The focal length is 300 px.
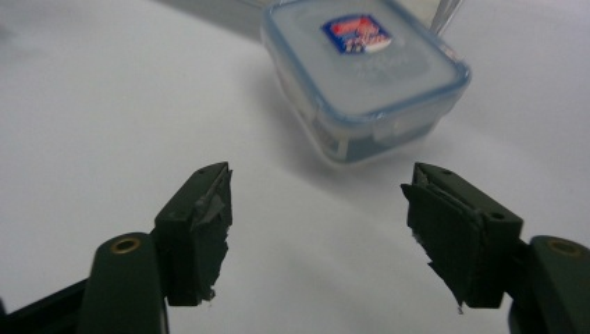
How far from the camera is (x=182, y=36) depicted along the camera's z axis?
0.275 meters

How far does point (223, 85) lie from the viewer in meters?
0.239

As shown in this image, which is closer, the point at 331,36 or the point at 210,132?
the point at 331,36

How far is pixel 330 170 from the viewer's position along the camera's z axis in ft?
0.636

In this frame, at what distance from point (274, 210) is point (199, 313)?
66mm

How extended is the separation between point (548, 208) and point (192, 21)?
0.316 meters

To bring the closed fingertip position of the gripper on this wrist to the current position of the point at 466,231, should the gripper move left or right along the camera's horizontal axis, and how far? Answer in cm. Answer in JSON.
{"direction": "right", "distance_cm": 3.2}

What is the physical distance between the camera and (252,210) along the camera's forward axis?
0.180m

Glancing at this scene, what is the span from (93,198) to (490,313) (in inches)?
9.05

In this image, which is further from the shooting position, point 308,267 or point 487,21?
point 487,21

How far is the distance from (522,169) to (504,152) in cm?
1.5

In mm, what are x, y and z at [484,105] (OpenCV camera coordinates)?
(140, -45, 221)

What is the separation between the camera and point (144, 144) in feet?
0.686

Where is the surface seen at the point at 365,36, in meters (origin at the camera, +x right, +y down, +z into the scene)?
(0.043, -0.079, 0.184)

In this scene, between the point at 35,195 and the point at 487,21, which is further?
the point at 487,21

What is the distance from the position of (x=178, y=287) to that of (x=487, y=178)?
7.49 inches

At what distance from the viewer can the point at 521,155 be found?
0.645ft

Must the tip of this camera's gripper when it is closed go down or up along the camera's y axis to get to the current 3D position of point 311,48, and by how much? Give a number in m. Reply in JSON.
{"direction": "up", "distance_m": 0.077}

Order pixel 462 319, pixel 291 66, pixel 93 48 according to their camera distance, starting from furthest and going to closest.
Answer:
pixel 93 48
pixel 291 66
pixel 462 319

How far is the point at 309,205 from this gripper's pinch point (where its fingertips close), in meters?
0.071

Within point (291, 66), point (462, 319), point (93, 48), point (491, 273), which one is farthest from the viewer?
point (93, 48)

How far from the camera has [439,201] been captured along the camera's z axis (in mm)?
83

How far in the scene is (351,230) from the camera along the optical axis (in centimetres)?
17.2

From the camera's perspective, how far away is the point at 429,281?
0.155m

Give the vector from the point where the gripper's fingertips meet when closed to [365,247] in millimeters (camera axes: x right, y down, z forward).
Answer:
(30, 38, 54)

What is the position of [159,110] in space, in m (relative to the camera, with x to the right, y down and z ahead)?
(-0.101, -0.042, 0.226)

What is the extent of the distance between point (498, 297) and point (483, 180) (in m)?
0.138
